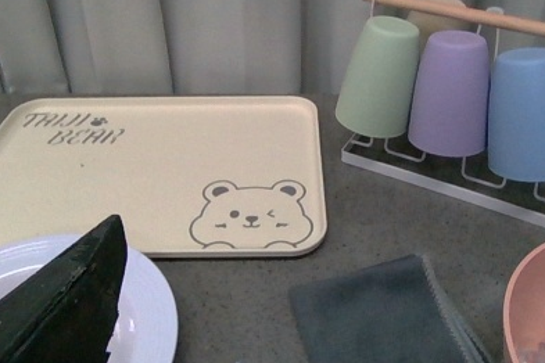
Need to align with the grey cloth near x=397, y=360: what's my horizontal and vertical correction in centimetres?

6.4 centimetres to the right and 29.1 centimetres down.

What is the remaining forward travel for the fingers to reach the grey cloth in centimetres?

~17.6 centimetres.

